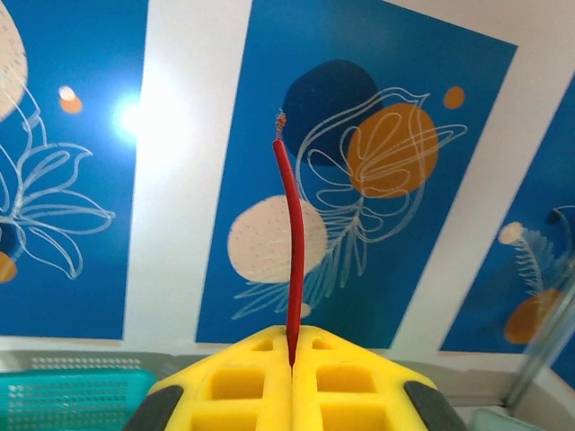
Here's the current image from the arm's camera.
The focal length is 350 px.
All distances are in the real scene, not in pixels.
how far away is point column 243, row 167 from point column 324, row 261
22.9 centimeters
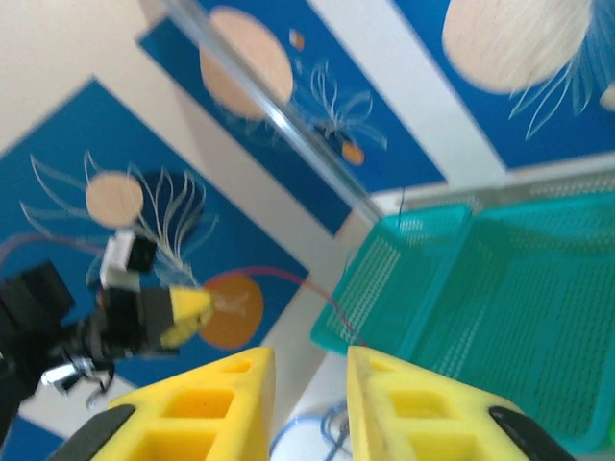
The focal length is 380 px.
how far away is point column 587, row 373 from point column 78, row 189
85.0 centimeters
